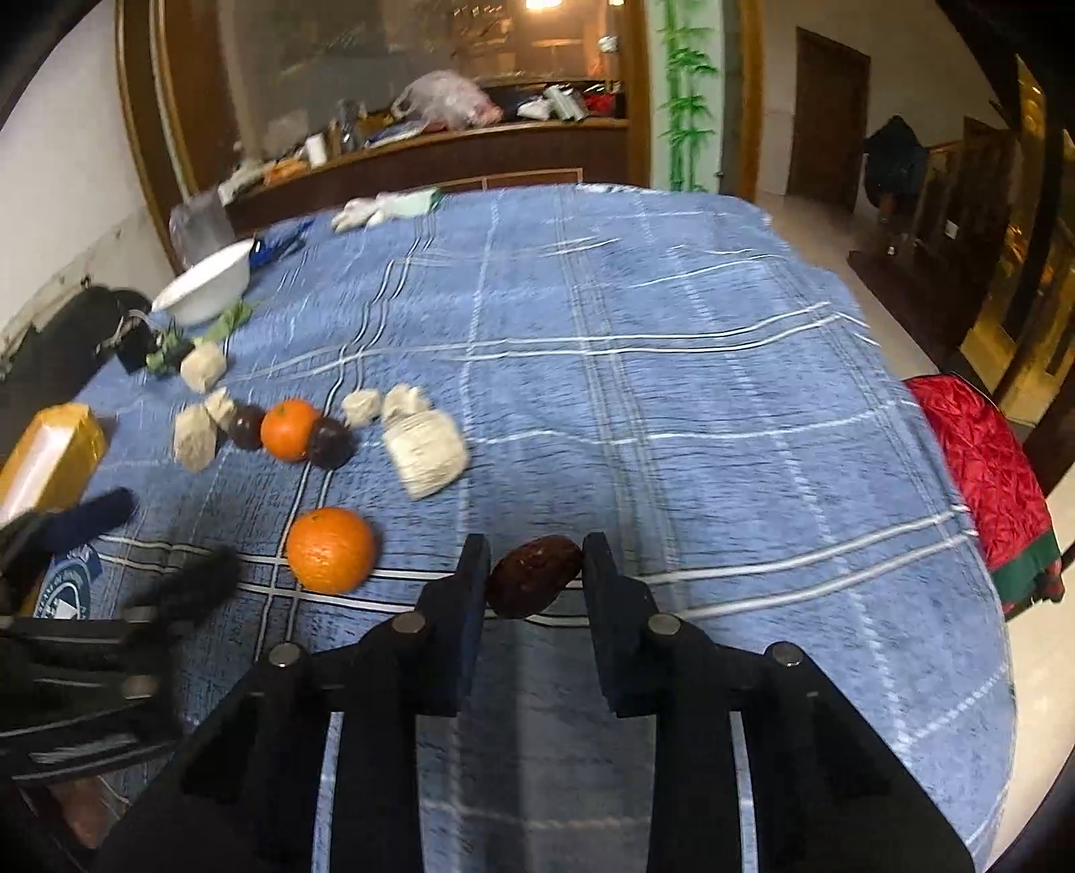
Could a parallel gripper set to 0.008m close around the dark brown fruit @ column 535, row 571? Return a boolean.
Answer: false
How much does the dark brown fruit @ column 535, row 571 measure along its longest side? Measure in m. Roughly is fine.
Answer: Looks like 0.03m.
What's the straight distance from the orange @ column 330, row 544 over to the white bowl @ column 218, row 280? Measure in m. Roughly is fine.
Answer: Approximately 0.39m.
Which is the more faraway one, the blue checked cloth or the white bowl?
Answer: The white bowl, I'd say.
